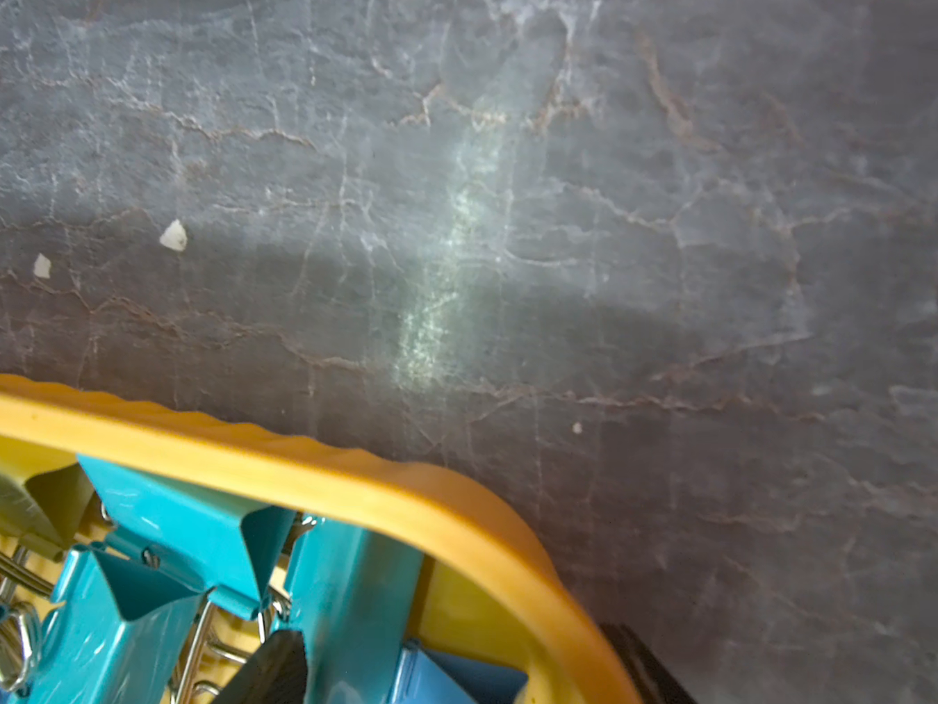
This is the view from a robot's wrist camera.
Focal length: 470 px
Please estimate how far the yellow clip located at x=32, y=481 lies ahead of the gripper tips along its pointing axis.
Estimated 3.8 cm.
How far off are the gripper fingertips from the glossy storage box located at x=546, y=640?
The fingertips are 4.0 cm from the glossy storage box.
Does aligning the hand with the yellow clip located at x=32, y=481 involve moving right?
No
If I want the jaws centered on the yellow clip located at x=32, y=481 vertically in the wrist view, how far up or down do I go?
1.3 cm up relative to the gripper axis.
